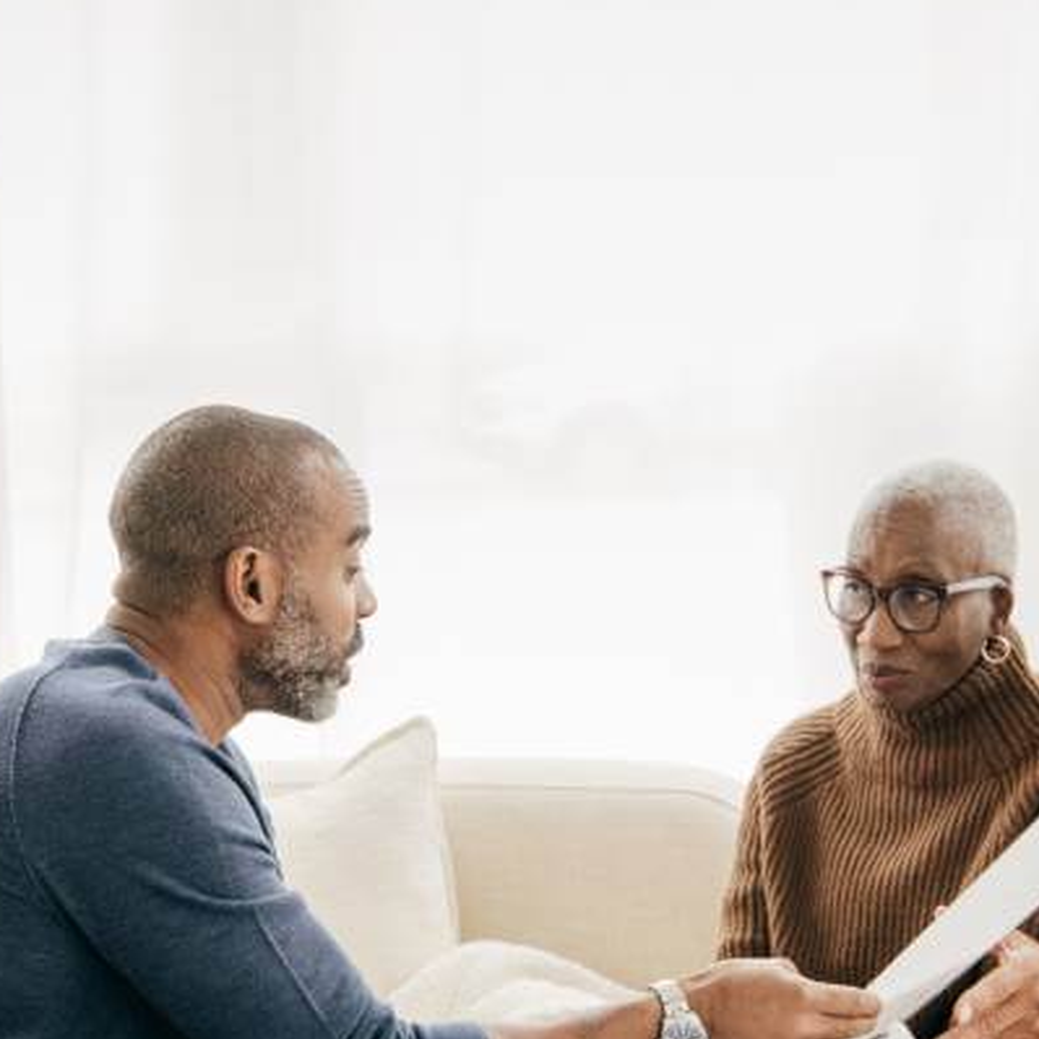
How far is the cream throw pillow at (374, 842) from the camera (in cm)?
292.4
